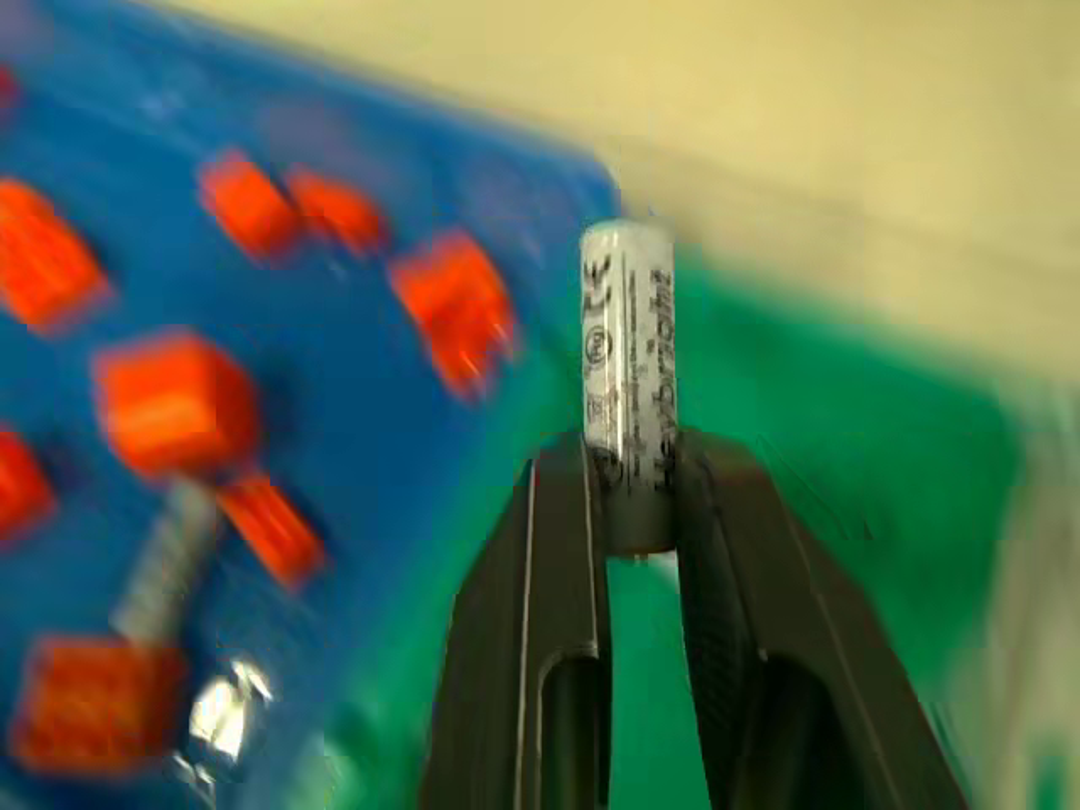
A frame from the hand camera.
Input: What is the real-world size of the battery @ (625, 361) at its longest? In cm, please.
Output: Approx. 4.9 centimeters
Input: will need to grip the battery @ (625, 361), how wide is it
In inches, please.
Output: Approx. 0.5 inches
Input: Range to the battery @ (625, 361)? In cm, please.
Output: Approx. 9.4 centimeters
